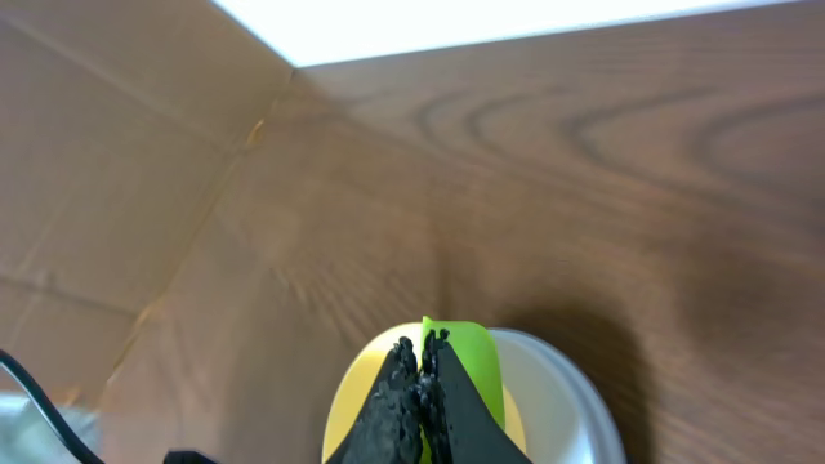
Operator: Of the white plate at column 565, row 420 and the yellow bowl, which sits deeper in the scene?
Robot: The yellow bowl
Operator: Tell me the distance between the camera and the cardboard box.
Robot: Around 73.4 cm
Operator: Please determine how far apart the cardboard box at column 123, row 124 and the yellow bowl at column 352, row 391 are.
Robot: Around 72.9 cm
